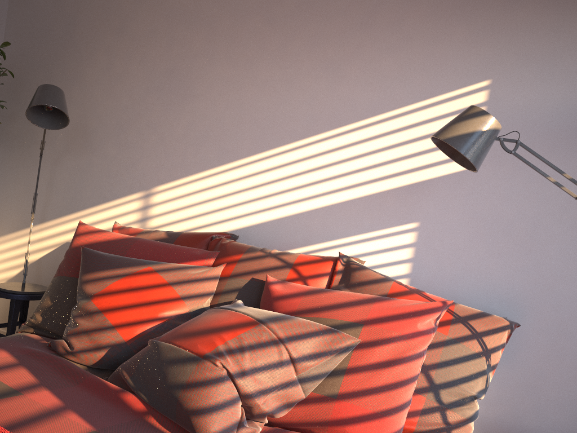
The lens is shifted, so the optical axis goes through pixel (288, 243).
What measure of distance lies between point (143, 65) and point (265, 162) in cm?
104

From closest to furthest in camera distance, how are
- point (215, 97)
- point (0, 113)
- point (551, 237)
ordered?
point (551, 237) → point (215, 97) → point (0, 113)

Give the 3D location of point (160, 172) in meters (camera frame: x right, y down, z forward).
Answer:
(-0.74, -0.41, 2.89)

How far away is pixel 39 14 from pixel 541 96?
317 centimetres

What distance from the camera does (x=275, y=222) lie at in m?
2.55

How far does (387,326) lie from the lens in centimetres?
166

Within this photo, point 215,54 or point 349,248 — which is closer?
point 349,248

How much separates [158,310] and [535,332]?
151cm

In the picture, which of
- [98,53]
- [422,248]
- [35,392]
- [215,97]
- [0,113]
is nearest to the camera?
[35,392]

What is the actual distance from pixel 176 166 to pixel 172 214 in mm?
276

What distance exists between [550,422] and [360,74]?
1.72 m

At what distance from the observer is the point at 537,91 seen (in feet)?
6.70

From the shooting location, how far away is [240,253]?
229cm

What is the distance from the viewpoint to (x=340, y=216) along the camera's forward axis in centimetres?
240

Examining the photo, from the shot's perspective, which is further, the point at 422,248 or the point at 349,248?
the point at 349,248

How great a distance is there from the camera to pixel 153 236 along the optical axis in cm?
255

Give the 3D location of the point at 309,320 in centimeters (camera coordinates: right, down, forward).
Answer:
(7, 25, 165)

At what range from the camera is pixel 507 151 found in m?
1.63

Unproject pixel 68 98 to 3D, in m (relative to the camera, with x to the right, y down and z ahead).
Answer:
(-1.42, -0.94, 3.23)

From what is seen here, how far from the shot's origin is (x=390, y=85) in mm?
2310

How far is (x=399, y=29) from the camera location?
7.54 ft

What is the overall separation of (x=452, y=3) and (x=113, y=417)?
83.6 inches

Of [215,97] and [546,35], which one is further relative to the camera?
[215,97]
